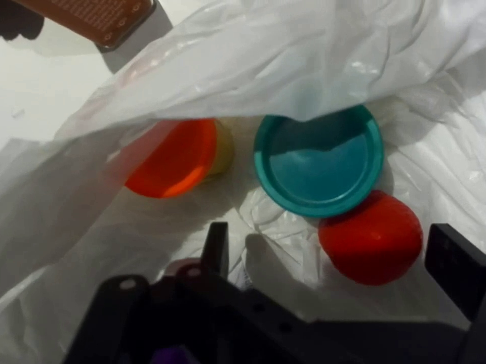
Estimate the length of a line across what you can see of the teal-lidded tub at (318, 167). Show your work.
Actual size ≈ 5.0 cm
Edge pixels: (256, 171), (384, 156)
Apparent size = √((384 - 256)² + (171 - 156)²) = 129 px
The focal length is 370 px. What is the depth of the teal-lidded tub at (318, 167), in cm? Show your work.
Depth = focal length × actual size / apparent size = 370 × 5.0 / 129 = 14.3 cm
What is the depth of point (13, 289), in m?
0.144
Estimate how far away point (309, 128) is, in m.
0.151
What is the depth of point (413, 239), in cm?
15.5
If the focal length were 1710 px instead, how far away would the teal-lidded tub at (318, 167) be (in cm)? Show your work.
Depth = focal length × actual size / apparent size = 1710 × 5.0 / 129 = 66.3 cm
